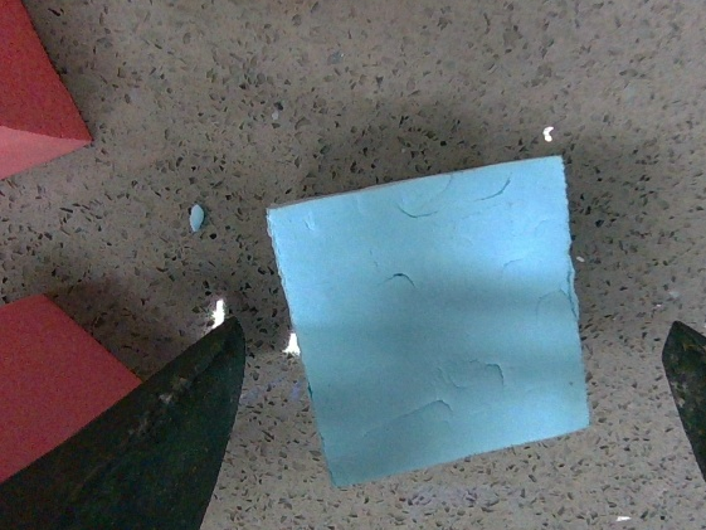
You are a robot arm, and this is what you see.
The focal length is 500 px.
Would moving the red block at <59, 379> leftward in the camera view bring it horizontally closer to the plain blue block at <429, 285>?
no
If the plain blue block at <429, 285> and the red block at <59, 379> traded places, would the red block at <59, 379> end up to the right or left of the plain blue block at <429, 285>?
right
